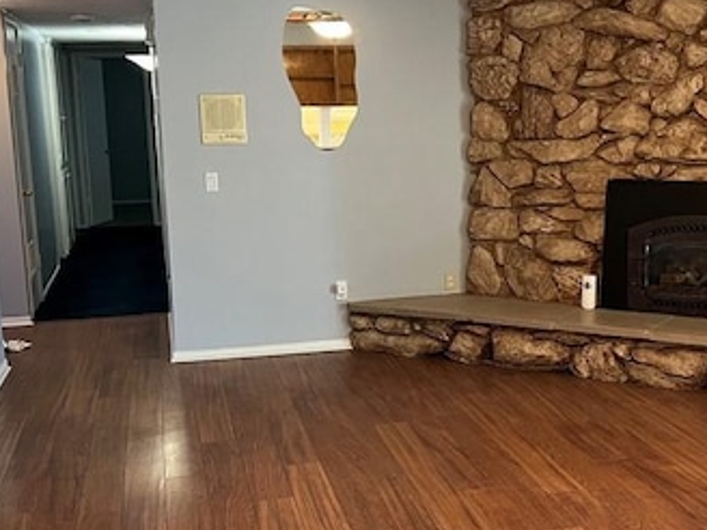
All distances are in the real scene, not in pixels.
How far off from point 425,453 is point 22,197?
13.4ft

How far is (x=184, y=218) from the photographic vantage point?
5.55m

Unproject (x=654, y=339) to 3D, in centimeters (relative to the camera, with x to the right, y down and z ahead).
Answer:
(153, 38, 477)

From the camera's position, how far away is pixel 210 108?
549 cm

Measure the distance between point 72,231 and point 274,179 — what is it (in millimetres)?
5712

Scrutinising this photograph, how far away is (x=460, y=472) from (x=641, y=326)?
1613mm

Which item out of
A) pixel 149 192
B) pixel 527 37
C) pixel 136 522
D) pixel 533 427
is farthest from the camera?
pixel 149 192

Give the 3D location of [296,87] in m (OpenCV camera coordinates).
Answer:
(-0.32, -1.02, 5.57)

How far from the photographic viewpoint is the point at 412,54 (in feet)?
18.6

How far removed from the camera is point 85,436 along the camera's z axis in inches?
176

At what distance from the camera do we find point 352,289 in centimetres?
578

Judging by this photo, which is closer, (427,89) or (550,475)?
(550,475)

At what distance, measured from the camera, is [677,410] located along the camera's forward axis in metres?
4.46

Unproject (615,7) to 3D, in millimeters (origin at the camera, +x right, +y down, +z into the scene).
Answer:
(1425, -1400, 5145)

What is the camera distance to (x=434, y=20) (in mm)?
5651

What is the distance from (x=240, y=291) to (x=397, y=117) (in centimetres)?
138

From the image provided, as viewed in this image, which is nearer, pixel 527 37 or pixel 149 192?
pixel 527 37

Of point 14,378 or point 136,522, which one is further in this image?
point 14,378

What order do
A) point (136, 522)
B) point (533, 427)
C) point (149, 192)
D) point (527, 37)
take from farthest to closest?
point (149, 192), point (527, 37), point (533, 427), point (136, 522)

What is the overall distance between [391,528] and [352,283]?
101 inches

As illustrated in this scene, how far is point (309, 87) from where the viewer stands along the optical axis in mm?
5591

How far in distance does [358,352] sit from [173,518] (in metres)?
2.37

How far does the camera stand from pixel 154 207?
12.5 m
